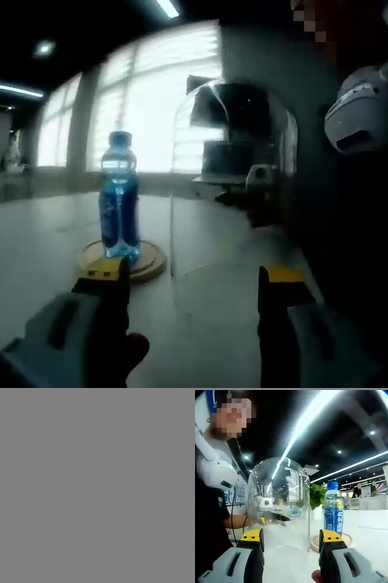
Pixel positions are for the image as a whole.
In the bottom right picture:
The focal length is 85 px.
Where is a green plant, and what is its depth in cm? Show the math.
Location: (317, 495)
Edge pixels: (318, 484), (318, 506)
Apparent size = 506 − 484 = 22 px
Real size ≈ 17.8 cm
Distance from the camera = focal length × real size ÷ apparent size = 85 × 17.8 ÷ 22 = 68.8 cm
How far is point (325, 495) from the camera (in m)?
0.270
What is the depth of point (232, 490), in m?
2.786
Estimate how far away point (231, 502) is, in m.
2.659
